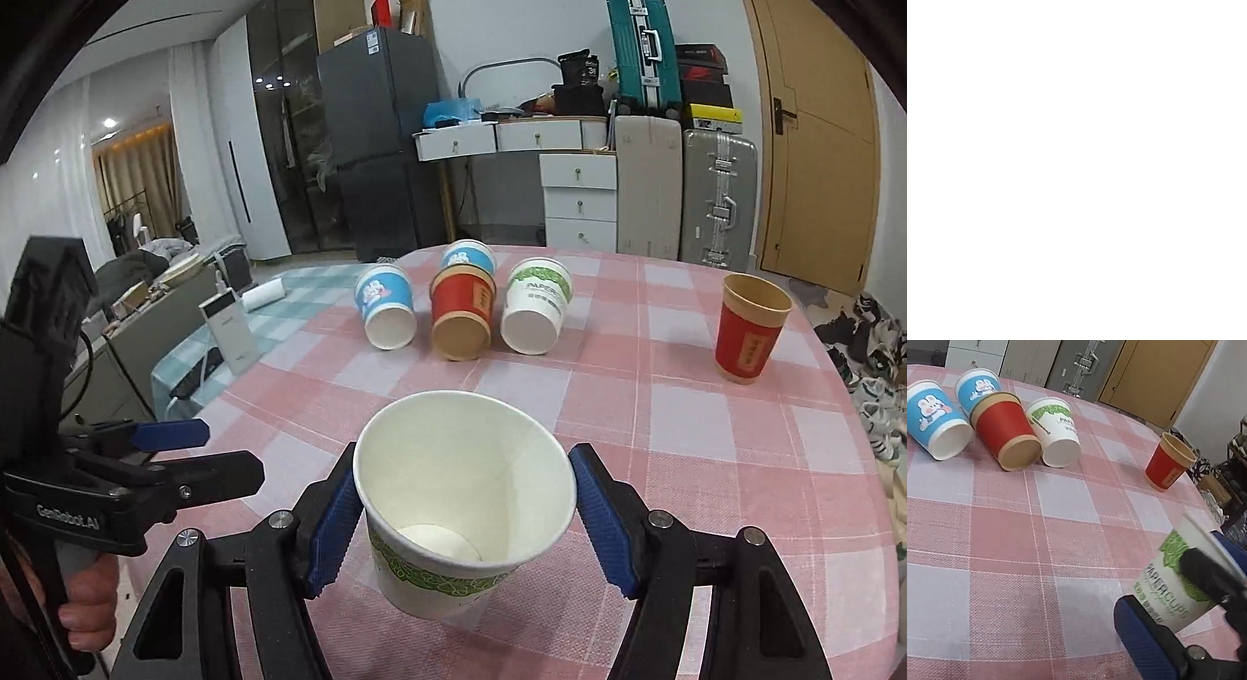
Measure the red cup near (1170, 461) to the spot at pixel (1070, 440), straight line. In centimetres, please.
19.1
Camera distance of the red cup near (1170, 461) (centimetres)?
42.4
Does the spot at pixel (1074, 382) lie beyond 200 centimetres of the camera?
no
